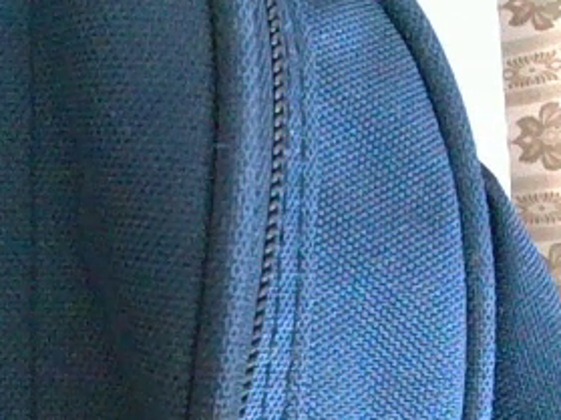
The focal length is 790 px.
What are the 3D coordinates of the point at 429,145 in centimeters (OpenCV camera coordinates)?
(2.1, -0.9, 11.4)

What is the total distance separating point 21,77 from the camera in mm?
107

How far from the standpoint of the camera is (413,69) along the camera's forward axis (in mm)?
116

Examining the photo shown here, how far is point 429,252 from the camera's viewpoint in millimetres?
111

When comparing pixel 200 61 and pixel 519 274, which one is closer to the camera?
pixel 200 61

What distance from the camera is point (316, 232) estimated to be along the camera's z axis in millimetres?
98

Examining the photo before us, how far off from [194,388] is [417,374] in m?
0.04

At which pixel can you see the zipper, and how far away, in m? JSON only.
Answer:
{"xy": [278, 173], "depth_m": 0.089}

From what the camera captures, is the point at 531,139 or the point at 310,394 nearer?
the point at 310,394

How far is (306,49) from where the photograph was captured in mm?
100

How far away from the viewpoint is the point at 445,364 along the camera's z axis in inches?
4.26

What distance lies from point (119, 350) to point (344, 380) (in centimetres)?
2.8

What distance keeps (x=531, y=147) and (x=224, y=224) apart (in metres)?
0.79

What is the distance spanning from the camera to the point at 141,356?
86mm

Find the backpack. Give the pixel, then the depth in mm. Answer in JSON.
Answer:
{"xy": [35, 173], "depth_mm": 106}

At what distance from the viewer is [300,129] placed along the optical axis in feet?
0.31

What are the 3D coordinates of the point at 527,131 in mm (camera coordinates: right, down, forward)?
(247, -78, 835)

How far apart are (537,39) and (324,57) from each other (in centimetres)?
78.6

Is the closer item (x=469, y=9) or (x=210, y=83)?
(x=210, y=83)
